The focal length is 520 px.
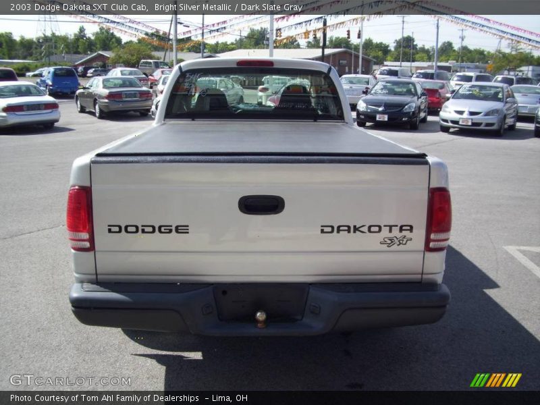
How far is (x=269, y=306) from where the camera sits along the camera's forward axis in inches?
118

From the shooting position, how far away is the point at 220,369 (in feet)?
11.4

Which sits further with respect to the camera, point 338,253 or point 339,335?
point 339,335

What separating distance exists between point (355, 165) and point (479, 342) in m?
1.95

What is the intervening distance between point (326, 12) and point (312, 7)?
121cm

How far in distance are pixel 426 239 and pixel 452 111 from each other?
14661mm

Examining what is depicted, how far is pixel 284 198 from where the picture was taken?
2.85m

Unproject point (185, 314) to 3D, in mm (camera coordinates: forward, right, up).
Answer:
(2846, -462, -614)

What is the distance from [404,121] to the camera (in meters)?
17.1

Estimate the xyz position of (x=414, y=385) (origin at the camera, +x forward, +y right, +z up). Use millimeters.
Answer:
(3312, 921, -1172)

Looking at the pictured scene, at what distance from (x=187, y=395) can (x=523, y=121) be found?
2230 centimetres

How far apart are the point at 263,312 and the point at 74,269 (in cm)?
110

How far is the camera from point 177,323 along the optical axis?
9.44 ft

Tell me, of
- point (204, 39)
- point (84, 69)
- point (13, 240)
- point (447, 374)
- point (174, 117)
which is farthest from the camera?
point (84, 69)

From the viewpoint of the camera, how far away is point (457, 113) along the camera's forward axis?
16.3 meters

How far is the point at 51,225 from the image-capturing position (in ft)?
21.9

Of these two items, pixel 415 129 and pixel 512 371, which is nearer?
pixel 512 371

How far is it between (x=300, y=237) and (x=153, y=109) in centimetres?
495

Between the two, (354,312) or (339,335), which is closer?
(354,312)

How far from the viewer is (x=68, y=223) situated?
289 cm

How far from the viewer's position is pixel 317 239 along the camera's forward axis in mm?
2912

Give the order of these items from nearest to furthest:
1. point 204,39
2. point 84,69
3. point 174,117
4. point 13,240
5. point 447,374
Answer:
point 447,374, point 174,117, point 13,240, point 204,39, point 84,69

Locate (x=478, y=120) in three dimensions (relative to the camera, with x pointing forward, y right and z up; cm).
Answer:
(1600, 645, 253)
